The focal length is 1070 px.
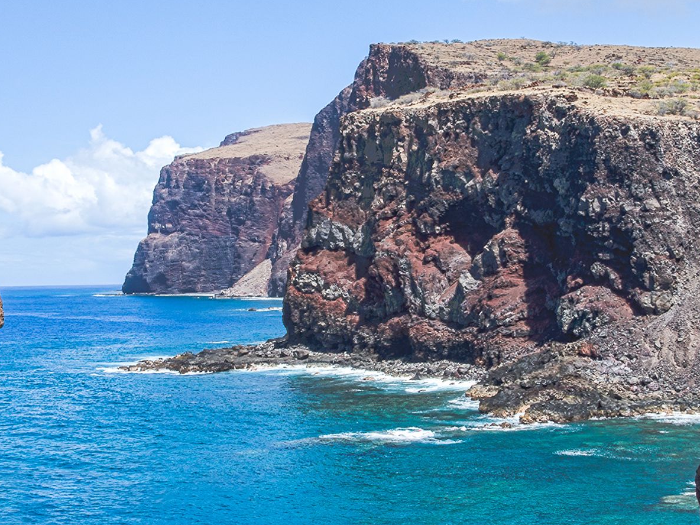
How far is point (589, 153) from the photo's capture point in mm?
58847

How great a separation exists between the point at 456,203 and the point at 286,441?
88.8ft

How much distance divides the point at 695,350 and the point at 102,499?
1303 inches

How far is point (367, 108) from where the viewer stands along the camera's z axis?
260 feet

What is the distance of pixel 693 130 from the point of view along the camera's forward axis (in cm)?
5894

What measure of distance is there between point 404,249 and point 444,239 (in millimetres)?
2642

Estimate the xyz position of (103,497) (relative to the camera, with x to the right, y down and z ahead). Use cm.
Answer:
(-801, 762, 3433)

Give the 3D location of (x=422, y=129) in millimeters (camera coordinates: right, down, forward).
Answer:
(4564, -8446, 68395)

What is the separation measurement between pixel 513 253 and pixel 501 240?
3.53 ft

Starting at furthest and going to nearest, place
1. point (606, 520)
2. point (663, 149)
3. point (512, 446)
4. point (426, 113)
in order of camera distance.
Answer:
point (426, 113) > point (663, 149) > point (512, 446) > point (606, 520)

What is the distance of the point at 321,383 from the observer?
197 feet

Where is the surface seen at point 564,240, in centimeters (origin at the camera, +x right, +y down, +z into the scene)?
(1199, -120, 6052)

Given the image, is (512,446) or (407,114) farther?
(407,114)

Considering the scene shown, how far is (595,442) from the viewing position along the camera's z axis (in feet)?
136

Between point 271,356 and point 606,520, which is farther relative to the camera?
point 271,356

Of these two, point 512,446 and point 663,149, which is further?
point 663,149

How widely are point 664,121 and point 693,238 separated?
668 centimetres

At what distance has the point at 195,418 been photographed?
4923 centimetres

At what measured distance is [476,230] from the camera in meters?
65.6

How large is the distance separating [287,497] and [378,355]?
3451 cm

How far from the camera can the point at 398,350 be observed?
67003 mm

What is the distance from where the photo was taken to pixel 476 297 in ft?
207

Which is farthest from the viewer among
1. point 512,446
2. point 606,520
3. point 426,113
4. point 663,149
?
point 426,113
